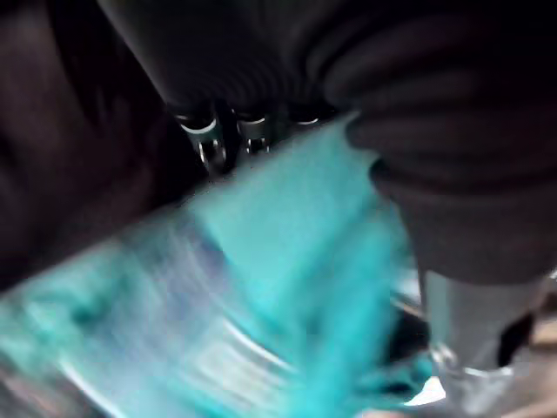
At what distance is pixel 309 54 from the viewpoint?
0.063m

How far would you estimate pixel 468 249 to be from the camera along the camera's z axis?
62 mm

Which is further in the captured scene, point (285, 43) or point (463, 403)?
point (463, 403)

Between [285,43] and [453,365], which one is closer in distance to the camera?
[285,43]

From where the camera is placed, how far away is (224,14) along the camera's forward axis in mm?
65

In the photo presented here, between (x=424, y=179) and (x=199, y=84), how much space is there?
6.8cm

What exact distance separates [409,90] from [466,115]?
11mm

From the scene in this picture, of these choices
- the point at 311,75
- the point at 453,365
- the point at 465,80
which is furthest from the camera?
the point at 453,365

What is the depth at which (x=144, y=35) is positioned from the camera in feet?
0.222

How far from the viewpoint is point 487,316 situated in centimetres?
7.3

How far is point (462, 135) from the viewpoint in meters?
0.050

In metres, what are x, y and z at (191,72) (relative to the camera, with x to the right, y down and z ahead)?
(-0.027, -0.043, 0.078)

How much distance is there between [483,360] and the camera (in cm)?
8.8

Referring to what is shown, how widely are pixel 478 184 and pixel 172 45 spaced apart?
0.260 ft

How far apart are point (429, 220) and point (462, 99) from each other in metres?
0.027

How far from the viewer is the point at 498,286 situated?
0.215 feet

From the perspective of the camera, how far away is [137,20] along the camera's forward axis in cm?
6.6

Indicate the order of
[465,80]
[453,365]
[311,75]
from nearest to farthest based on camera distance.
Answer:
[465,80], [311,75], [453,365]

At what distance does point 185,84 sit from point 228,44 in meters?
0.019

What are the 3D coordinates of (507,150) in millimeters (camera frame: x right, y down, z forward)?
(41, -14, 50)

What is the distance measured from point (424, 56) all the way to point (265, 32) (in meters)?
0.039

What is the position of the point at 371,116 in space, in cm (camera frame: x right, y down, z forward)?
(1.9, -2.4, 6.1)
